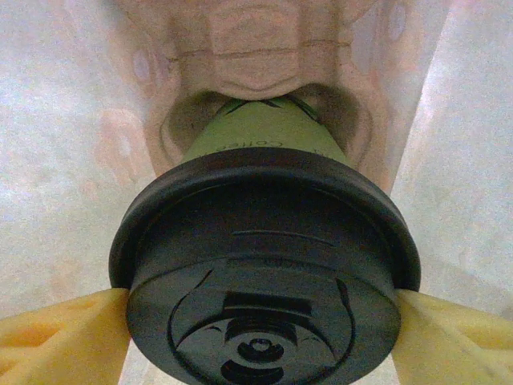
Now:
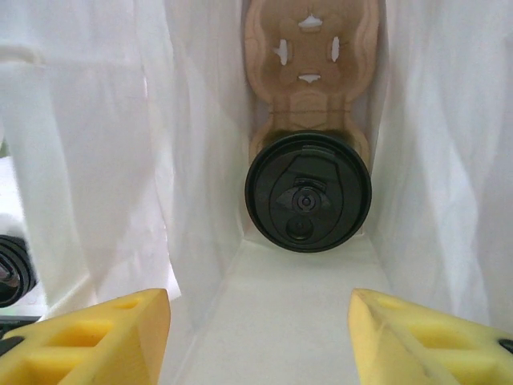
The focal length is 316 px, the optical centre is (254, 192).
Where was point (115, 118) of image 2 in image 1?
out of view
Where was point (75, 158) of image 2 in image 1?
out of view
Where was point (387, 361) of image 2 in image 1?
on the gripper
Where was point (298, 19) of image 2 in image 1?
out of view
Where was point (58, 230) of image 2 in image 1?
out of view
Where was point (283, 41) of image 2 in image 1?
out of view
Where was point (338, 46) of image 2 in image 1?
out of view
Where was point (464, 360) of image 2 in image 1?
on the gripper
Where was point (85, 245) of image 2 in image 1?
out of view
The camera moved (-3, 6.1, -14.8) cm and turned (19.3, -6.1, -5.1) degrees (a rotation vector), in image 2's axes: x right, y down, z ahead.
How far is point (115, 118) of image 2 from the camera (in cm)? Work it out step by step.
Same point in image 1: out of view, so can't triangulate
Estimated depth ≈ 10.5 cm
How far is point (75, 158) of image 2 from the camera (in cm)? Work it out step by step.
Same point in image 1: out of view, so can't triangulate
Estimated depth ≈ 8.8 cm
